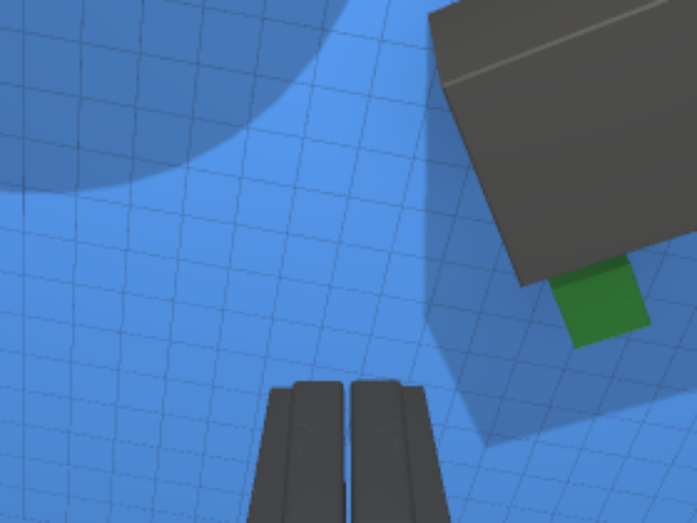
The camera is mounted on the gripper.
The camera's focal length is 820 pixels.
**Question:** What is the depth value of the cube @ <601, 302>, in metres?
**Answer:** 0.238 m

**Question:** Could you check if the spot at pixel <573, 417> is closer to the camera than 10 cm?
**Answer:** no

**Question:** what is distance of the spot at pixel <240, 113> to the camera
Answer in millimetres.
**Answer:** 236 mm

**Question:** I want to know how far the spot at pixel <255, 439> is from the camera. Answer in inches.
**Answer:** 11.9 in

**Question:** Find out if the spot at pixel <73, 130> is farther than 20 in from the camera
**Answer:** no

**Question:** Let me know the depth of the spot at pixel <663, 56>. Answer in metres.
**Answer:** 0.164 m

